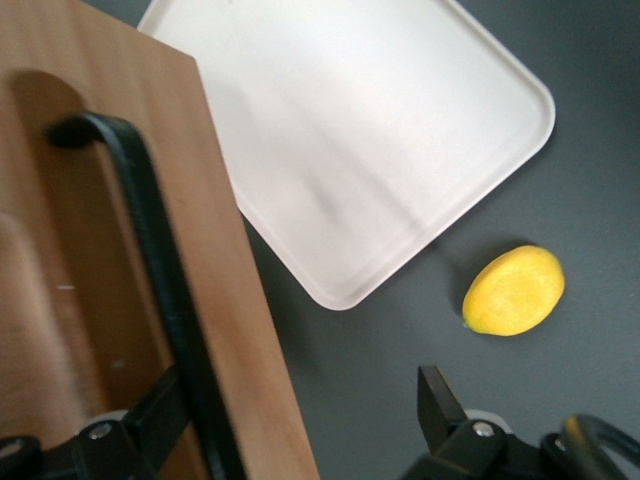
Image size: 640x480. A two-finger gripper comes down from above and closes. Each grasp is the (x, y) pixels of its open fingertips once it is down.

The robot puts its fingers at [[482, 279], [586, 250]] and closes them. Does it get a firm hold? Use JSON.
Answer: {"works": false, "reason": "finger_hits_object"}

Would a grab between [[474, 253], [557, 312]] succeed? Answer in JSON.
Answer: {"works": true}

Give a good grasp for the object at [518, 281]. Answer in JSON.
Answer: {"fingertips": [[469, 261], [548, 319]]}

